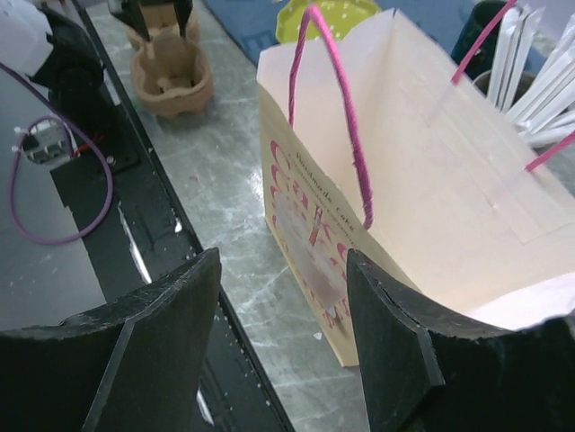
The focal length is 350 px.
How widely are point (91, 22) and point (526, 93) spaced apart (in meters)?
0.681

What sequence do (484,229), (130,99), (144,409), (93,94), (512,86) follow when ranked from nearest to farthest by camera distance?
(144,409) < (484,229) < (512,86) < (93,94) < (130,99)

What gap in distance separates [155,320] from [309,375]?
0.360m

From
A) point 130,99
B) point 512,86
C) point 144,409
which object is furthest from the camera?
point 130,99

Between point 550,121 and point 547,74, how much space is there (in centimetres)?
5.1

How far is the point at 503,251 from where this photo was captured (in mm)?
256

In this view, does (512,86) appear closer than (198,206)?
Yes

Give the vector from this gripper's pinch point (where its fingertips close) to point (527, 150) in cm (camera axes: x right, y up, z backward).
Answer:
(14.7, 5.7, -6.3)

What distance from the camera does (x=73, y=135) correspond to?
1.654 feet

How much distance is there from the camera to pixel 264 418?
382mm

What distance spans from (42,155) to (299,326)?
429 mm

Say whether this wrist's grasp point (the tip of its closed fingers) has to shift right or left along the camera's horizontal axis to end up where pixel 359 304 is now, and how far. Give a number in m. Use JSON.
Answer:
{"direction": "right", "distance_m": 0.027}

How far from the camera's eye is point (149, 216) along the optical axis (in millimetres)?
468

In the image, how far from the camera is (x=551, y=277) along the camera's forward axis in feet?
0.720

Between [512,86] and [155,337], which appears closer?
[155,337]

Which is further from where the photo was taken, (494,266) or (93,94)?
(93,94)

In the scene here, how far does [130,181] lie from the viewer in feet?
1.598

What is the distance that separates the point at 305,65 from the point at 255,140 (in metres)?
0.284

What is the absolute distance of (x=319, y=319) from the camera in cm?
40.5

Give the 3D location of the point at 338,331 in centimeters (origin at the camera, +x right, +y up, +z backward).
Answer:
(4.4, -11.6, -35.0)

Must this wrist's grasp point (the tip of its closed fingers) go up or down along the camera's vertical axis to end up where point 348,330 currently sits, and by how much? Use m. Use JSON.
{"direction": "down", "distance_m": 0.087}

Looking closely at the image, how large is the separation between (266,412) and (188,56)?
18.99 inches

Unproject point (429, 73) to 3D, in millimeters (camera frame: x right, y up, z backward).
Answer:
(97, 101, -251)

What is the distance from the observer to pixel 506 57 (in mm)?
370

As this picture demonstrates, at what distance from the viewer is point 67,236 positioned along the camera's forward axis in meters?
0.452

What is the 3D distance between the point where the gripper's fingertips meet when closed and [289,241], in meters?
0.213

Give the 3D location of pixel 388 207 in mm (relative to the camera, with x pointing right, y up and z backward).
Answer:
(101, 7, -379)
